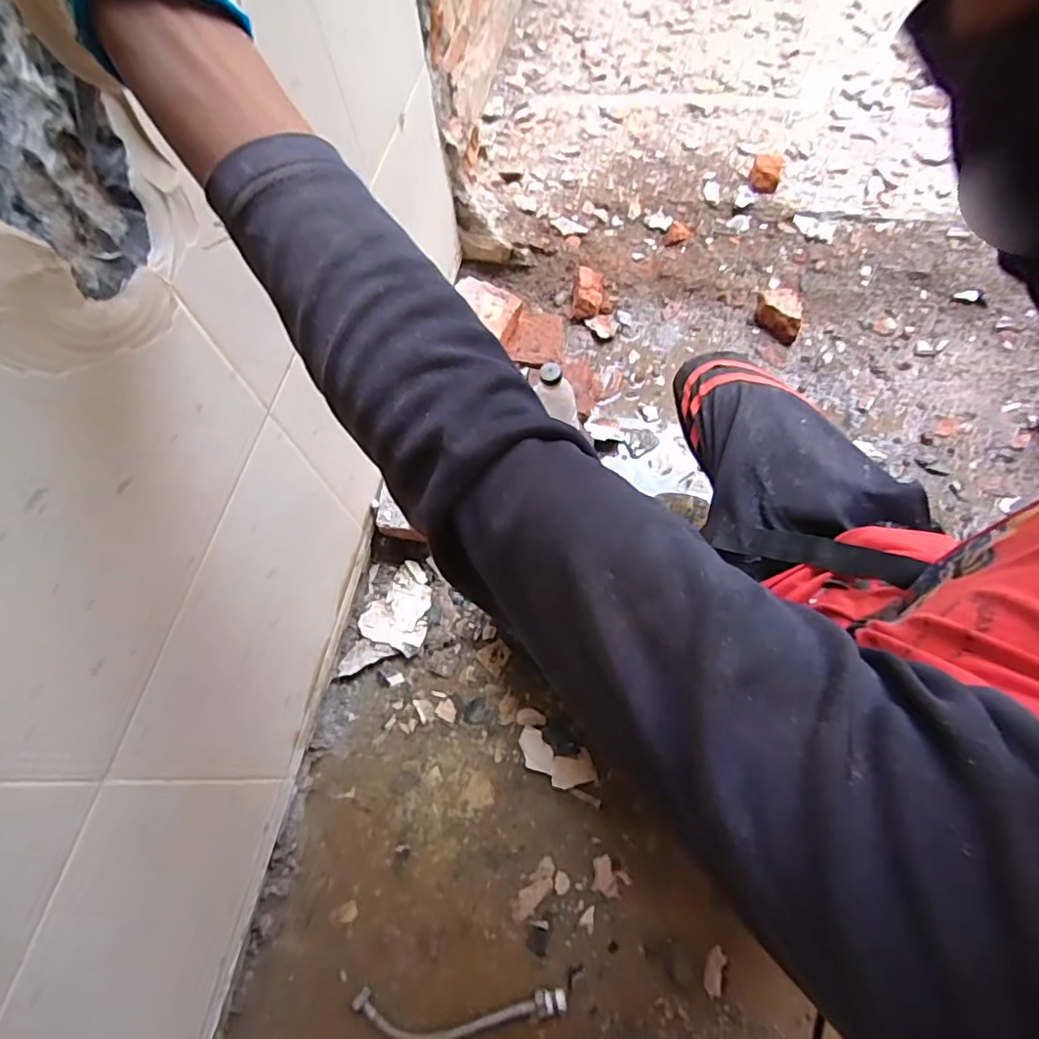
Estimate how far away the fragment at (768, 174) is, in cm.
109.6
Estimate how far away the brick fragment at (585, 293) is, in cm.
103.7
